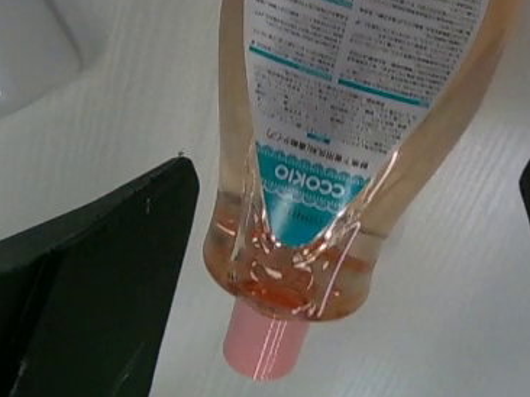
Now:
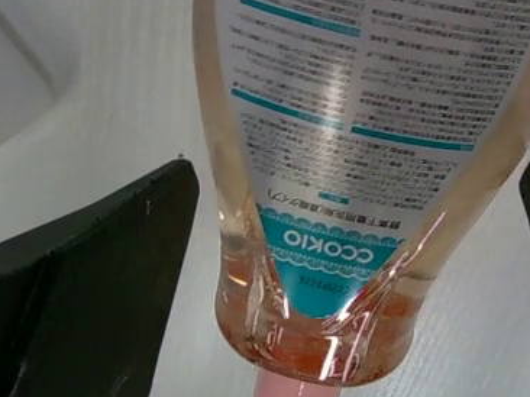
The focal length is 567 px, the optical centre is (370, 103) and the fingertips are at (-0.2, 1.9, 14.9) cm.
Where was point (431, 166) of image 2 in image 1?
[396, 116]
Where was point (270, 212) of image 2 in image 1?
[266, 149]
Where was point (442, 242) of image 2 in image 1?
[399, 190]
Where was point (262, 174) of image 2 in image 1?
[264, 116]
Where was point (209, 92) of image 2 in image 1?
[230, 50]
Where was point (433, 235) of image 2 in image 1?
[393, 180]
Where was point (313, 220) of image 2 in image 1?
[300, 157]
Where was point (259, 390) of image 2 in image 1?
[232, 332]
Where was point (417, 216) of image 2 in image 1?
[382, 159]
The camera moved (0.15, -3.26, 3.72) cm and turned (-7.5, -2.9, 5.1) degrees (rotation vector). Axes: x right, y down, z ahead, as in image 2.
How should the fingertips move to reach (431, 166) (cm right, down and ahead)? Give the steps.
Match in image 1: (396, 116)
Lens distortion: small
With the camera's turn undone = (396, 116) rotated by (7.5, 2.9, -5.1) degrees = (423, 38)
Shift in y = 38 - 166 = -128 px
Pixels from centre = 38 - 103 = -65 px
Depth = (focal length * move down - pixels from centre * move ahead) / shift = (567 * (-3.26) - (-65) * 3.72) / (-128) = (-1848.42 - (-241.8)) / (-128) = -1606.62 / (-128) = 12.6 cm
Right of the camera = (x - centre x) * depth / focal length = (431 - 370) * 12.6 / 567 = 1.4 cm
Down from the camera = (y - centre y) * depth / focal length = (166 - 103) * 12.6 / 567 = 1.4 cm
From the fingertips = (right, down, depth) - fingertips = (1.4, 1.4, 12.6) - (-0.2, 1.9, 14.9) = (1.6, -0.5, -2.3) cm
Between the fingers? no
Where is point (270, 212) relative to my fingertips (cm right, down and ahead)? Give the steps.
Match in image 1: (266, 149)
Lens distortion: small
With the camera's turn undone = (266, 149) rotated by (7.5, 2.9, -5.1) degrees = (297, 82)
Shift in y = 82 - 212 = -130 px
Pixels from centre = 82 - 103 = -21 px
Depth = (focal length * move down - pixels from centre * move ahead) / shift = (567 * (-3.26) - (-21) * 3.72) / (-130) = (-1848.42 - (-78.12)) / (-130) = -1770.3 / (-130) = 13.6 cm
Right of the camera = (x - centre x) * depth / focal length = (270 - 370) * 13.6 / 567 = -2.4 cm
Down from the camera = (y - centre y) * depth / focal length = (212 - 103) * 13.6 / 567 = 2.6 cm
From the fingertips = (right, down, depth) - fingertips = (-2.4, 2.6, 13.6) - (-0.2, 1.9, 14.9) = (-2.2, 0.7, -1.3) cm
Between the fingers? maybe
